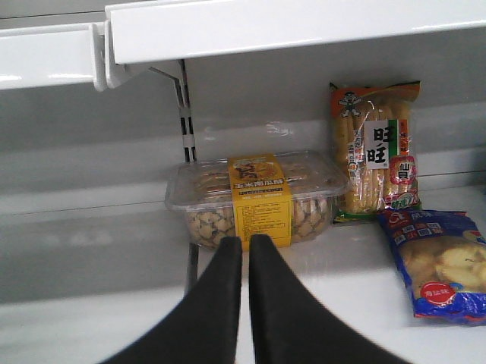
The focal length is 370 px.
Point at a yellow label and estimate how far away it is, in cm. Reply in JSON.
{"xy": [260, 189], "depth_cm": 47.3}
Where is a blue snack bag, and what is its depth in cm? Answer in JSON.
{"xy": [437, 246], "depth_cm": 43.0}
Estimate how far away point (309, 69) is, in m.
0.56
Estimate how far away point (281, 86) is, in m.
0.57
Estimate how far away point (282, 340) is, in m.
0.06
